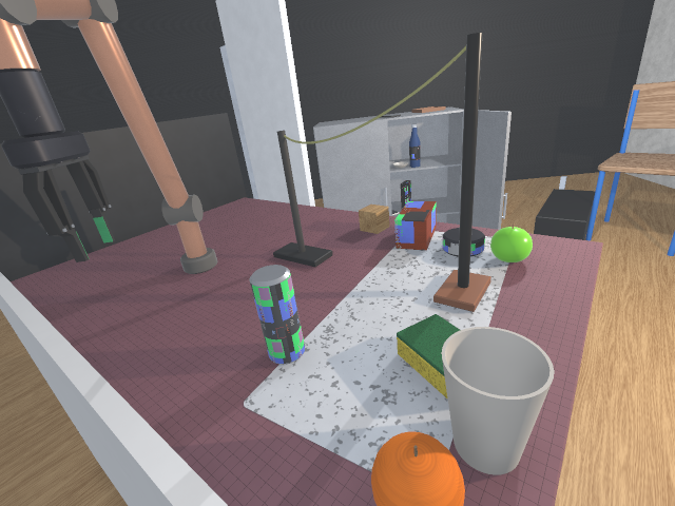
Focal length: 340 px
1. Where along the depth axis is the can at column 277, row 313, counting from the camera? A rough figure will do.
approx. 44 cm
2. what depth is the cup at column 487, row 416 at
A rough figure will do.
approx. 27 cm
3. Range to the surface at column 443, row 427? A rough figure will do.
approx. 36 cm
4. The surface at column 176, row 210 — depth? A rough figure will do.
approx. 72 cm
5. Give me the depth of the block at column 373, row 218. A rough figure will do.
approx. 86 cm
